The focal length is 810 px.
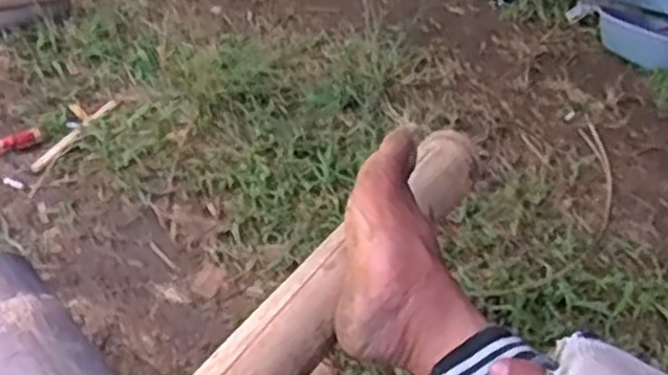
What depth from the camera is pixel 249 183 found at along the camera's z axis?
1184 mm

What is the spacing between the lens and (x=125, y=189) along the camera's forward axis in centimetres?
115.9

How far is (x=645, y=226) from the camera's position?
1201mm

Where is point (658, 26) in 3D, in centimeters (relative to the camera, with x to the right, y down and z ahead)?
(61.8, -30.9, 155.3)

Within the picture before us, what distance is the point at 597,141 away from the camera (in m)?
1.33

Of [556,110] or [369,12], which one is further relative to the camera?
[369,12]

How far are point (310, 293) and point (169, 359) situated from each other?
0.29 m

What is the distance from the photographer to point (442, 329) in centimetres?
69.8

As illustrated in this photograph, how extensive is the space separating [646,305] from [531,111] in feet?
1.36

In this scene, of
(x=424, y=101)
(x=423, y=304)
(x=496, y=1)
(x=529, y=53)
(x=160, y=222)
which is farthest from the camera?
(x=496, y=1)

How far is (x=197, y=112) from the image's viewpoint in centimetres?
130.0

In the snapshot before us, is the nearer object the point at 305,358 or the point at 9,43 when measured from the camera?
the point at 305,358

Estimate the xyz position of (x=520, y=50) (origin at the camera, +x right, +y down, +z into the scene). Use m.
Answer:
(0.350, -0.258, 1.519)

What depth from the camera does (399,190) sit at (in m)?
0.74

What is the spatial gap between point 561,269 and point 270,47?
68.5 cm

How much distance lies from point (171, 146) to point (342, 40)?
43.2 cm

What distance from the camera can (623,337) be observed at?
1067mm

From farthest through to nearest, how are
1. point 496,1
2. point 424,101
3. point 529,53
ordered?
point 496,1
point 529,53
point 424,101

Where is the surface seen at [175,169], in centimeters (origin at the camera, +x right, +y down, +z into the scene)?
(-23.8, -2.8, 120.3)

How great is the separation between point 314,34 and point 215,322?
72.5 centimetres

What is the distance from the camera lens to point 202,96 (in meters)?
1.30

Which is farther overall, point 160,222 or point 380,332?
point 160,222

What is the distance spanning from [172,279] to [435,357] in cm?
45.9
